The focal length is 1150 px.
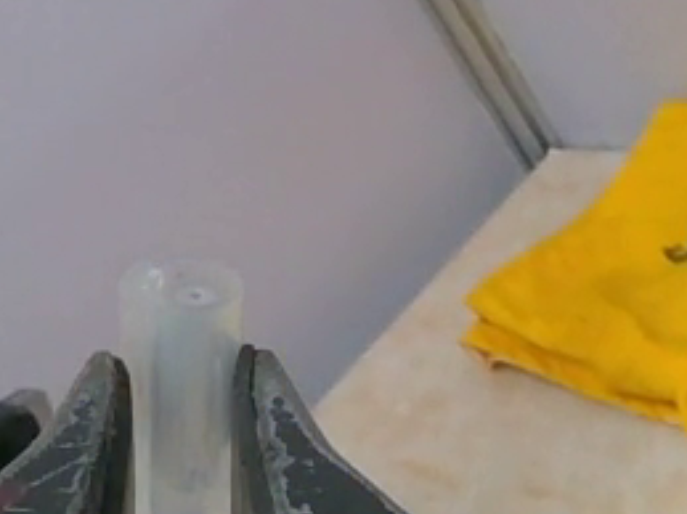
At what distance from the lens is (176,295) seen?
0.457 feet

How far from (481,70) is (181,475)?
34.88 inches

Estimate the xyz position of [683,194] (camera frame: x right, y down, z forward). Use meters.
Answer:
(0.230, -0.044, 0.814)

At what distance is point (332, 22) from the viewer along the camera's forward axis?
93.1cm

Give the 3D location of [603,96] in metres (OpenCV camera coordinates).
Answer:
(0.207, -0.130, 0.948)

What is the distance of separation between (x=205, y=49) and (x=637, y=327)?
15.10 inches

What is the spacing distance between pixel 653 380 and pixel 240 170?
36.7 cm

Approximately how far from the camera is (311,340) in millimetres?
946

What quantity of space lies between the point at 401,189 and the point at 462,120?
87 mm

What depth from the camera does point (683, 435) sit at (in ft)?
2.189

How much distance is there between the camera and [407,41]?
0.973 meters

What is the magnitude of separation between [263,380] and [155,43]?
0.753m

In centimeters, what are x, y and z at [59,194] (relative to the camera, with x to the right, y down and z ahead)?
(-20.7, -4.6, 81.8)

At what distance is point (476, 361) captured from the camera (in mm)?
826

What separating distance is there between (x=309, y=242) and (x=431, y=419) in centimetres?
20.0

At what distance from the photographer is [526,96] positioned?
39.90 inches

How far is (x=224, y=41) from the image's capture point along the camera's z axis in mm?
881

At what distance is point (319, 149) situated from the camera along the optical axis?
935 millimetres
